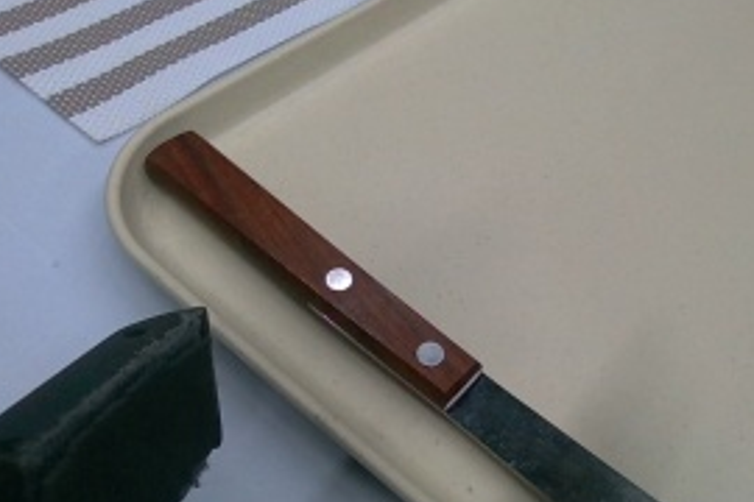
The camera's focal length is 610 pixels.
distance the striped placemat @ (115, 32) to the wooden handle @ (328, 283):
0.128 meters
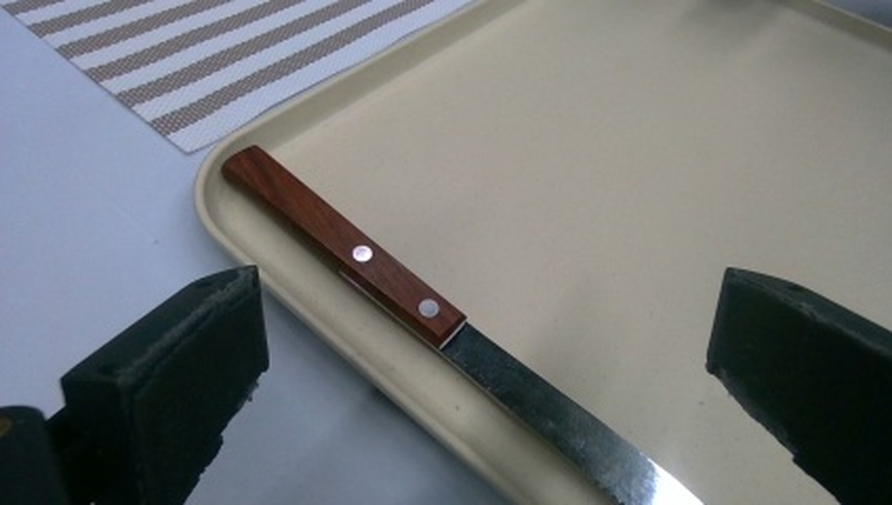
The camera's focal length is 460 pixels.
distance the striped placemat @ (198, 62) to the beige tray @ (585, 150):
0.179 meters
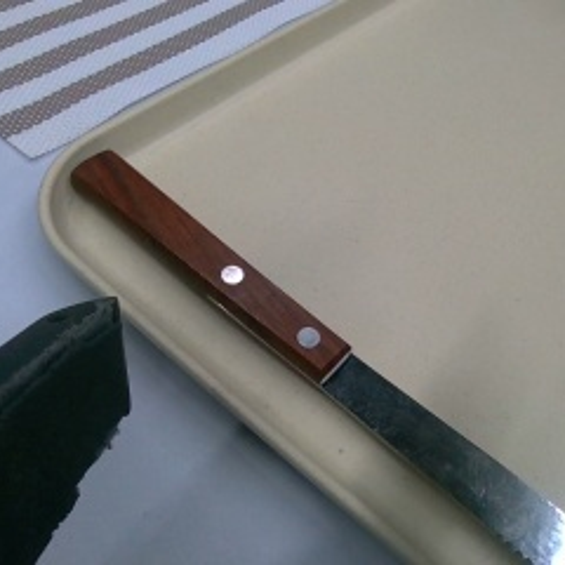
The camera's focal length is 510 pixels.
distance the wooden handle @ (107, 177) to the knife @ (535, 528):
0.149 meters
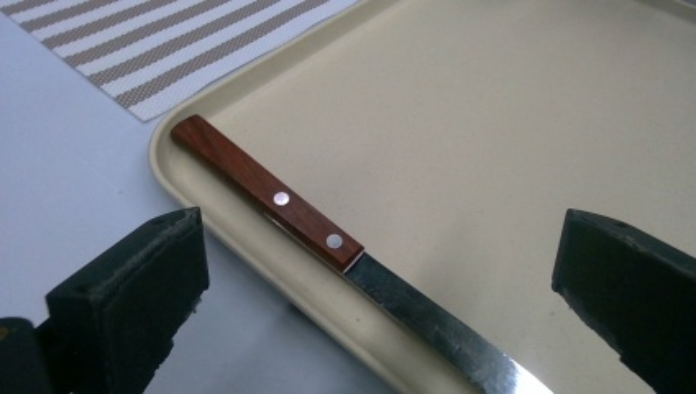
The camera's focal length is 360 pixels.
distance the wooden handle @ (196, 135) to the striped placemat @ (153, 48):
0.091 meters
